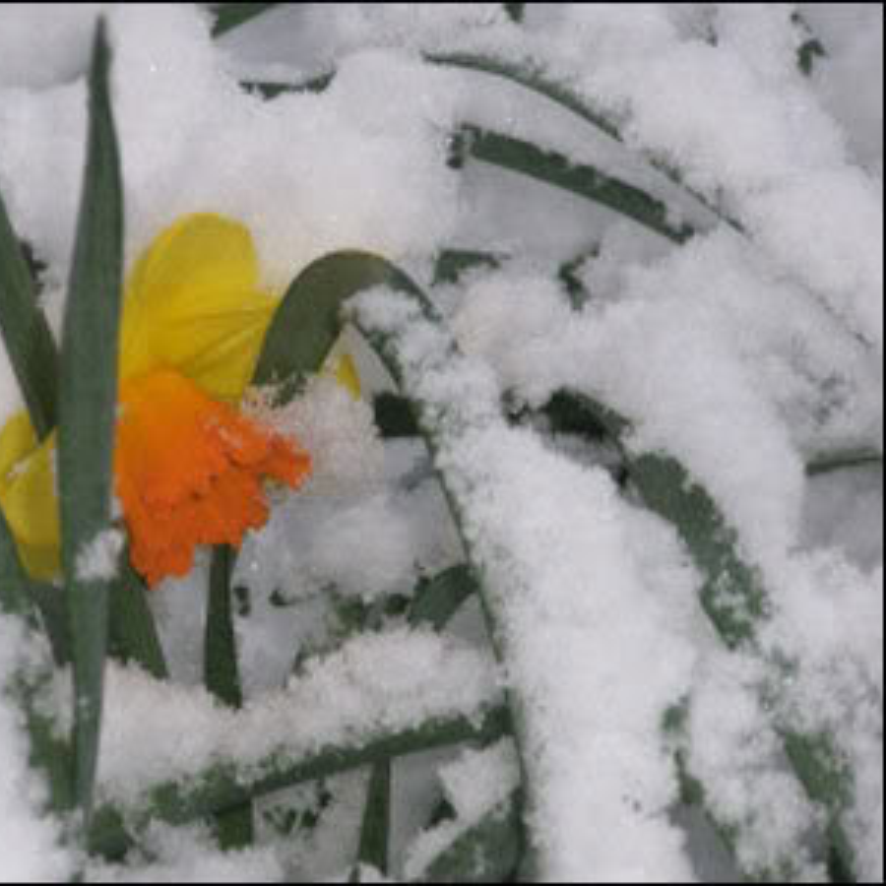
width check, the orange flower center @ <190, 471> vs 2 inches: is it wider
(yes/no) No.
